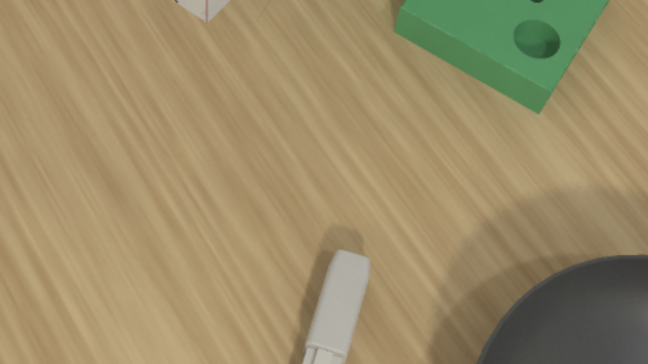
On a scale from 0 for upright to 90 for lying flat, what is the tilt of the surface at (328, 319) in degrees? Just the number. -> 90
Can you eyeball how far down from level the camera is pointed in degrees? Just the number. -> 62
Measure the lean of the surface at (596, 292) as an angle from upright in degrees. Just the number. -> 38
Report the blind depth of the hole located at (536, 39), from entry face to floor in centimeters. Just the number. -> 1.0
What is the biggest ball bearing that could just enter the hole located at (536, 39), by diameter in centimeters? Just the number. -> 1.8
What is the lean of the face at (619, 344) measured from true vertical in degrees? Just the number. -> 65
